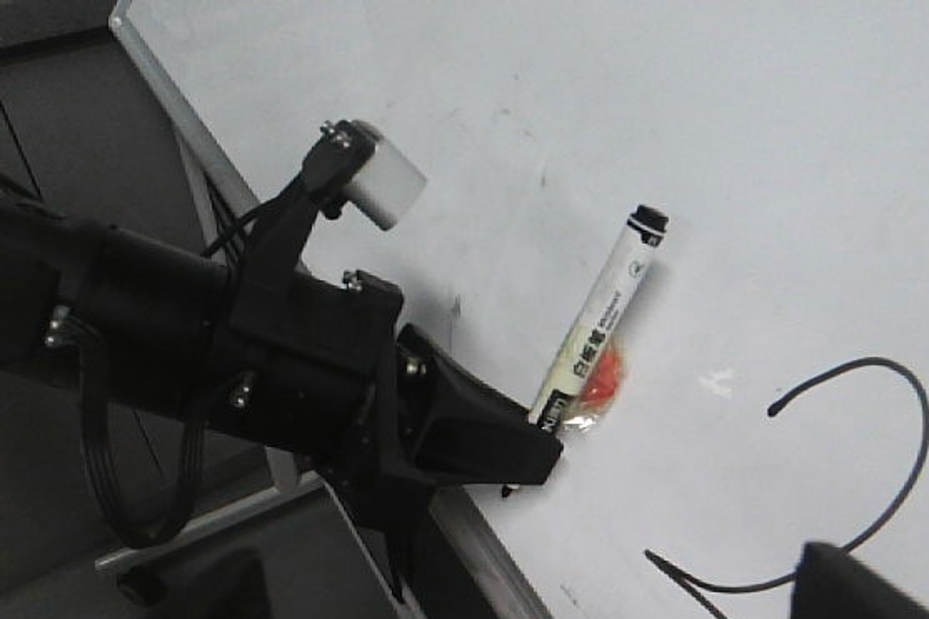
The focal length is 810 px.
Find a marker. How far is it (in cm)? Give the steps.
Pixel: (624, 271)
Endpoints: (542, 427), (655, 211)
Size in the image = √((655 − 542)² + (427 − 211)²) = 244 px
Real size ≈ 9.7 cm
Depth = focal length × real size ÷ size in the image = 810 × 9.7 ÷ 244 = 32.2 cm
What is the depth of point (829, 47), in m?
0.311
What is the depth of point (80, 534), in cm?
128.8
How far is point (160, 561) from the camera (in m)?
1.360
